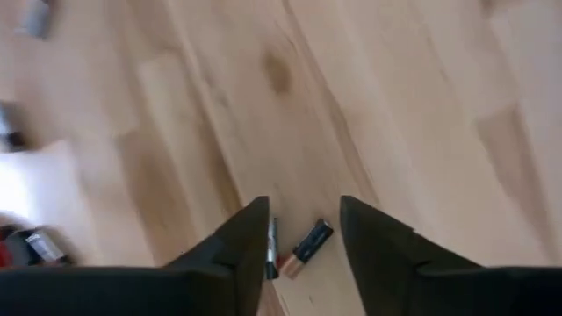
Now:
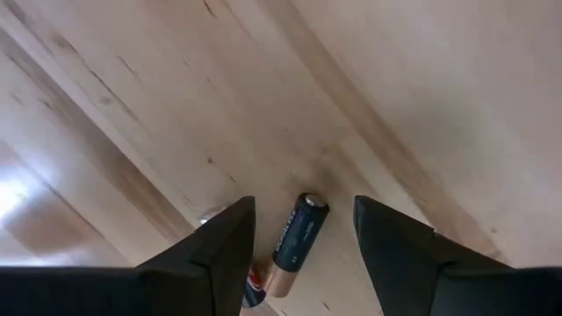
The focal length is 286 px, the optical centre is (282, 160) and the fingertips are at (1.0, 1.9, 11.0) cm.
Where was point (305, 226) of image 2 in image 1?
[319, 234]
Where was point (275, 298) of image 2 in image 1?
[286, 279]
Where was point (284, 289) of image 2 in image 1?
[294, 273]
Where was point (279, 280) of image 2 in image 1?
[293, 265]
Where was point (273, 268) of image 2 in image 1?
[291, 257]
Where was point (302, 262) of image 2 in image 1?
[309, 258]
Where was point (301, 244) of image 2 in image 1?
[313, 245]
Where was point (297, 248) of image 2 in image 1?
[310, 246]
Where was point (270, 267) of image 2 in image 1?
[290, 257]
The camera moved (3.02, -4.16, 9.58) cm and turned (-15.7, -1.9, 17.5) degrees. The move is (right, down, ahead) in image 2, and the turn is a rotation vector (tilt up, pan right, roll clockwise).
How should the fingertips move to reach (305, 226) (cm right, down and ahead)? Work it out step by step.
Same point in image 1: (319, 234)
Lens distortion: small
Without the rotation = (319, 234) rotated by (15.7, 1.9, -17.5) degrees = (336, 140)
Parallax in y = 140 - 226 = -86 px
Pixels from centre = 140 - 160 = -20 px
Depth = (focal length * move down - pixels from centre * move ahead) / parallax = (286 * (-4.16) - (-20) * 9.58) / (-86) = (-1189.76 - (-191.6)) / (-86) = -998.16 / (-86) = 11.6 cm
Right of the camera = (x - centre x) * depth / focal length = (305 - 282) * 11.6 / 286 = 0.9 cm
Down from the camera = (y - centre y) * depth / focal length = (226 - 160) * 11.6 / 286 = 2.7 cm
From the fingertips = (right, down, depth) - fingertips = (0.9, 2.7, 11.6) - (1.0, 1.9, 11.0) = (-0.1, 0.8, 0.6) cm
Between the fingers? yes
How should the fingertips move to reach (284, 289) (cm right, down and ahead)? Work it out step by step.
Same point in image 1: (294, 273)
Lens distortion: small
Without the rotation = (294, 273) rotated by (15.7, 1.9, -17.5) degrees = (322, 181)
Parallax in y = 181 - 289 = -108 px
Pixels from centre = 181 - 160 = 21 px
Depth = (focal length * move down - pixels from centre * move ahead) / parallax = (286 * (-4.16) - 21 * 9.58) / (-108) = (-1189.76 - 201.18) / (-108) = -1390.94 / (-108) = 12.9 cm
Right of the camera = (x - centre x) * depth / focal length = (284 - 282) * 12.9 / 286 = 0.1 cm
Down from the camera = (y - centre y) * depth / focal length = (289 - 160) * 12.9 / 286 = 5.8 cm
From the fingertips = (right, down, depth) - fingertips = (0.1, 5.8, 12.9) - (1.0, 1.9, 11.0) = (-0.9, 3.9, 1.9) cm
Between the fingers? no
